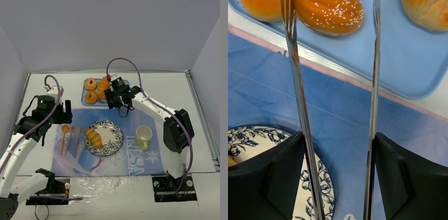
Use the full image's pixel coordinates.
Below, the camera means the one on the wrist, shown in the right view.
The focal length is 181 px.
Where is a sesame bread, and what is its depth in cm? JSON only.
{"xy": [330, 13], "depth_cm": 19.1}
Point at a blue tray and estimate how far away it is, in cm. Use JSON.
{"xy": [399, 59], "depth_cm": 23.9}
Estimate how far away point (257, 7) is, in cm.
20.8
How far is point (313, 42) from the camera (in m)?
0.241
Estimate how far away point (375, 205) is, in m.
0.272
